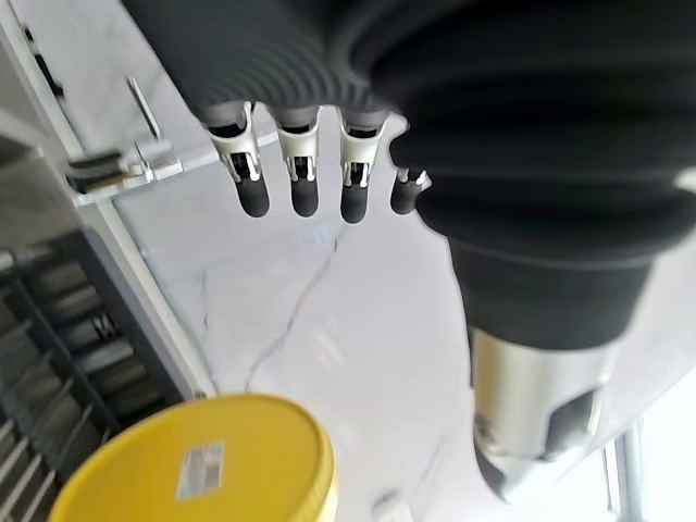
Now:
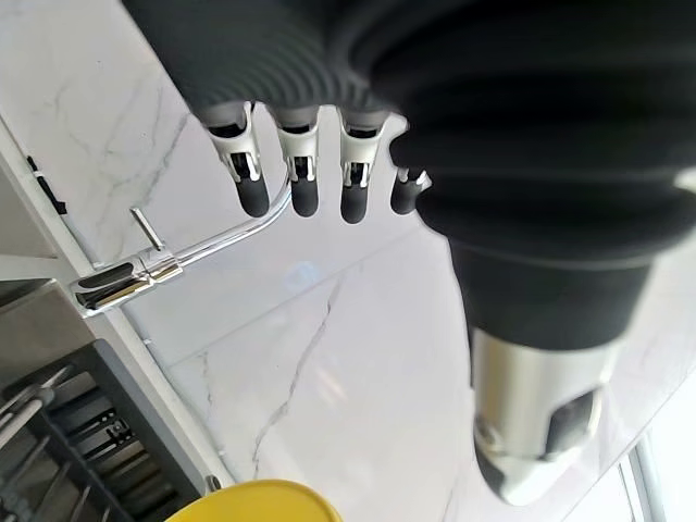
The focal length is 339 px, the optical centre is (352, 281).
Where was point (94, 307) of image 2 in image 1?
[83, 191]
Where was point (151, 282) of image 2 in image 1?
[147, 177]
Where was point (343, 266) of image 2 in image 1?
hidden
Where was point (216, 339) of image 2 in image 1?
[218, 263]
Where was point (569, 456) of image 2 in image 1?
on the gripper
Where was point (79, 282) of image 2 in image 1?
[69, 163]
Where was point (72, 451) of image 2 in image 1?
[56, 341]
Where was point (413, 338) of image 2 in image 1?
[421, 293]
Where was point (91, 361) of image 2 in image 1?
[82, 251]
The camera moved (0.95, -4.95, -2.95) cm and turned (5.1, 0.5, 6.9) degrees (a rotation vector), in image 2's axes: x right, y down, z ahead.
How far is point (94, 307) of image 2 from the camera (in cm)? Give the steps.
In image 1: (83, 191)
Lens distortion: small
Without the rotation = (83, 191) rotated by (-5.1, -0.5, -6.9) degrees = (75, 255)
Disparity in y = 255 − 307 = -52 px
Pixels from centre = 255 − 281 = -26 px
Depth = (focal length × move down − pixels from centre × move ahead) ÷ disparity = (339 × (-4.95) − (-26) × (-2.95)) ÷ (-52) = (-1678.05 − 76.7) ÷ (-52) = -1754.75 ÷ (-52) = 33.7 cm
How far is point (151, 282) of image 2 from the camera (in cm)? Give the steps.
In image 1: (147, 177)
Lens distortion: small
Without the rotation = (147, 177) rotated by (-5.1, -0.5, -6.9) degrees = (138, 234)
Disparity in y = 234 − 282 = -48 px
Pixels from centre = 234 − 281 = -47 px
Depth = (focal length × move down − pixels from centre × move ahead) ÷ disparity = (339 × (-4.95) − (-47) × (-2.95)) ÷ (-48) = (-1678.05 − 138.65) ÷ (-48) = -1816.7 ÷ (-48) = 37.8 cm
